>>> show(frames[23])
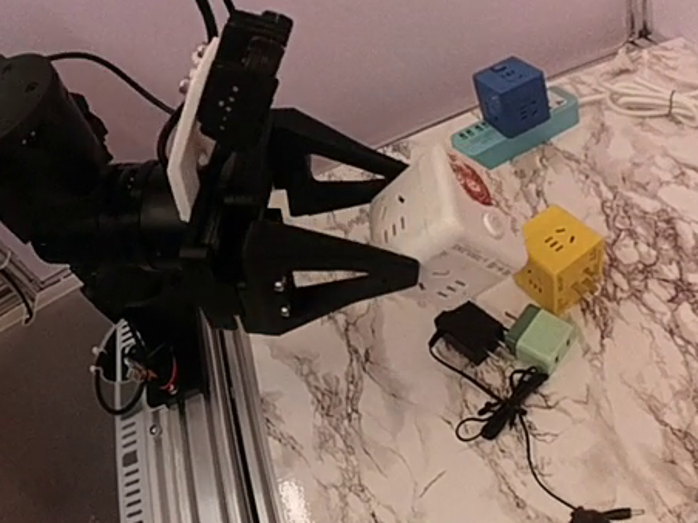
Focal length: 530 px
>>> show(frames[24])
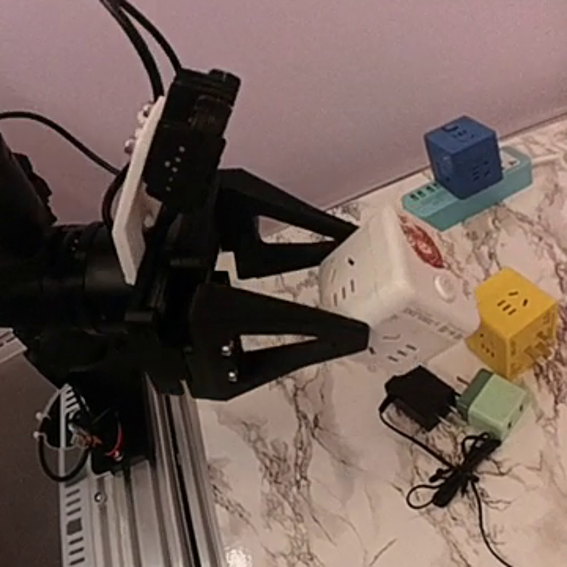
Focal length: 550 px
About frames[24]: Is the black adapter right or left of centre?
right
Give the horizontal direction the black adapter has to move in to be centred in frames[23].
left
